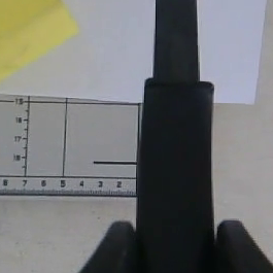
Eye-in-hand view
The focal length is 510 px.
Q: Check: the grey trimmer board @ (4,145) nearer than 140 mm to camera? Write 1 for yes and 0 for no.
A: 0
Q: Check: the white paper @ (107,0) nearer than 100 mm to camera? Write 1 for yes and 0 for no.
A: 0
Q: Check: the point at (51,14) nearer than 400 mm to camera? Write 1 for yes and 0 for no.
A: 1
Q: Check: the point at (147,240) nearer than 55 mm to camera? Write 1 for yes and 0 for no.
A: 0
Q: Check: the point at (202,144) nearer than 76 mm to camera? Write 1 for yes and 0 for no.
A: 0
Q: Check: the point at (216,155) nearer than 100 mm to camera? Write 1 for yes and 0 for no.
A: 0
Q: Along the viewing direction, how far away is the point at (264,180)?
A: 308 mm
